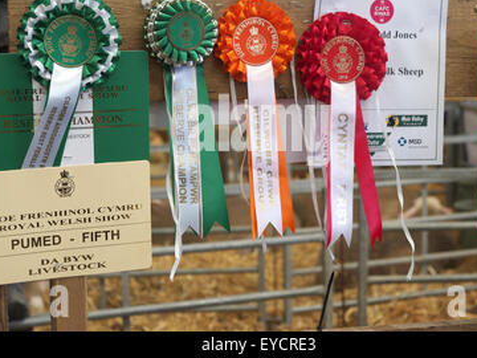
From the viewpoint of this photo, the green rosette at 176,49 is 1.37 metres away.
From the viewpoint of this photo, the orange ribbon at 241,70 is 1.41 metres away.
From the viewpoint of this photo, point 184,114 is 1.41 metres away.
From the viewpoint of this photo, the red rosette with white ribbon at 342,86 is 1.45 metres away.
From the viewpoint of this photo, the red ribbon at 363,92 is 1.46 metres away.
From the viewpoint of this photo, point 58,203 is 1.33 metres away.
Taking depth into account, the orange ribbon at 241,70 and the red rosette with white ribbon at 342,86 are 0.15 metres apart.
